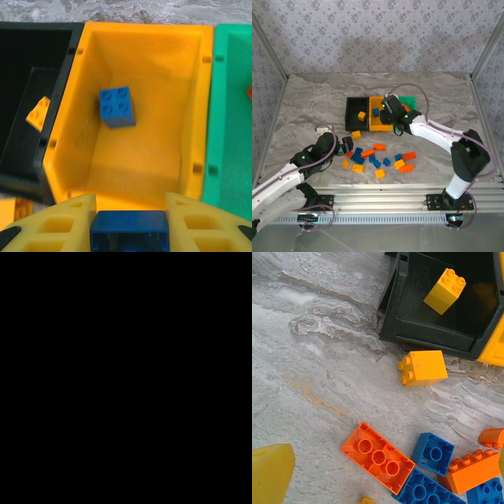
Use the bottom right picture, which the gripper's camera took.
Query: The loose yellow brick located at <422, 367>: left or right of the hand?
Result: Right
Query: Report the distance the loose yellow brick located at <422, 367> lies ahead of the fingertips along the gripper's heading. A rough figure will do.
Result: 13cm
